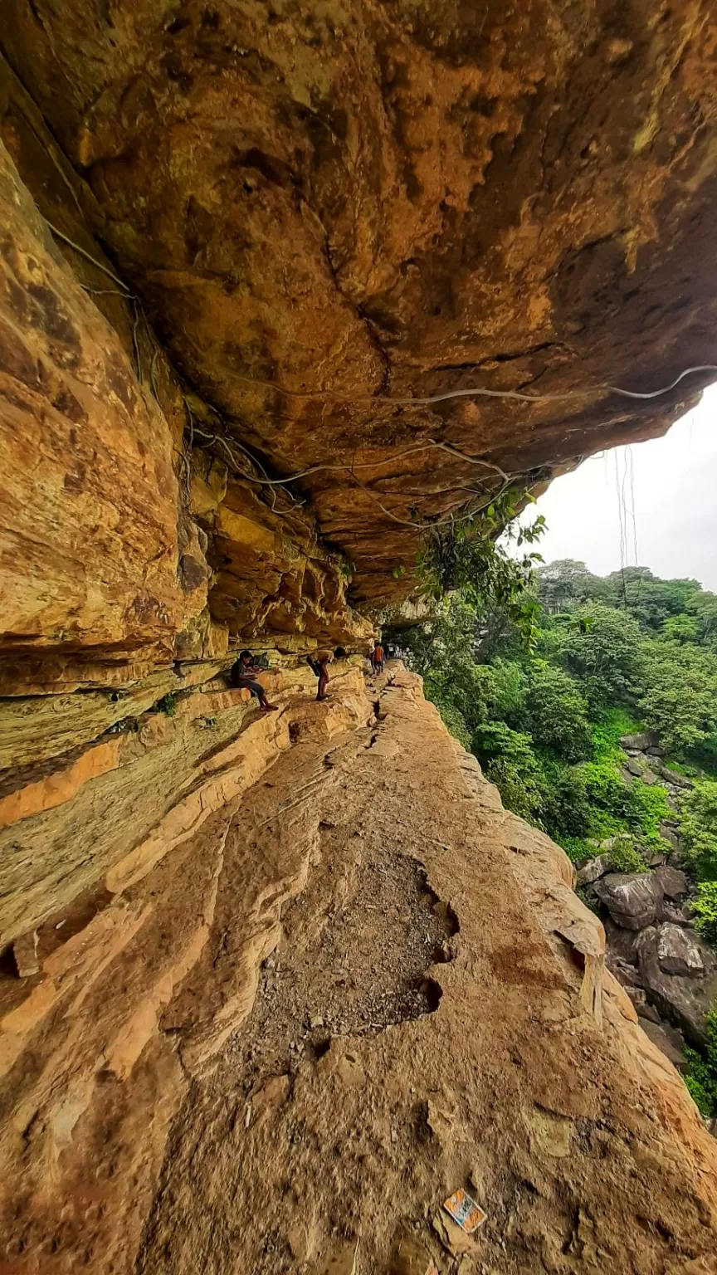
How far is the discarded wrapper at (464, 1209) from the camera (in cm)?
155.9
